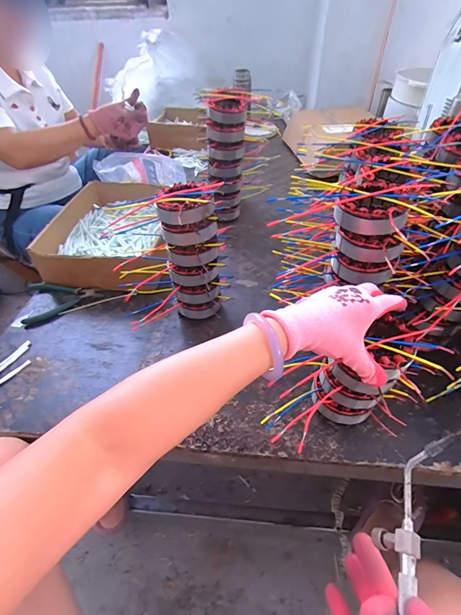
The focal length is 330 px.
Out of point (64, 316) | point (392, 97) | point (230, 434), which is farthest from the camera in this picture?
point (392, 97)

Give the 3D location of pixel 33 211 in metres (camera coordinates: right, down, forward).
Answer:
(-0.607, -0.297, 1.015)

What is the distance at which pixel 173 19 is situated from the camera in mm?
1603

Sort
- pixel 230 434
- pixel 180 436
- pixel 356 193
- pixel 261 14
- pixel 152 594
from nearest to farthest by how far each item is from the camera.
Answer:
1. pixel 180 436
2. pixel 356 193
3. pixel 230 434
4. pixel 152 594
5. pixel 261 14

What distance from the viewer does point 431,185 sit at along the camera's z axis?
1.410 ft

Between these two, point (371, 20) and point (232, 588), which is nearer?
point (232, 588)

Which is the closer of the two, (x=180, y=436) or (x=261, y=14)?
(x=180, y=436)

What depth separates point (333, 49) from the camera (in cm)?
132.1

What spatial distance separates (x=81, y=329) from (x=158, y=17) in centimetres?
177.3

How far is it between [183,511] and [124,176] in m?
0.84

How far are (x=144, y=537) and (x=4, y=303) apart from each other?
1.24 meters

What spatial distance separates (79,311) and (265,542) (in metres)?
0.72

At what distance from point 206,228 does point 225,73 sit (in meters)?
1.58

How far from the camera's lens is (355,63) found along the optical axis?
134.8 cm

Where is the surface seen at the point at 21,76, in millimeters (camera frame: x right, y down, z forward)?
(-573, -634, 905)

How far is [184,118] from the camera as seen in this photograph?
1.32 metres

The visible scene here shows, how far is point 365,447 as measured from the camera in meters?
0.45

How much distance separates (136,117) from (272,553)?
111.0 centimetres

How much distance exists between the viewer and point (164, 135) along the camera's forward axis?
1.21 meters

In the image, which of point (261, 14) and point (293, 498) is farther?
point (261, 14)

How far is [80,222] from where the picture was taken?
0.76 metres

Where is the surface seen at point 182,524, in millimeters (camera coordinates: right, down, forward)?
(-126, 567, 861)

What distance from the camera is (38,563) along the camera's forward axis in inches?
7.79
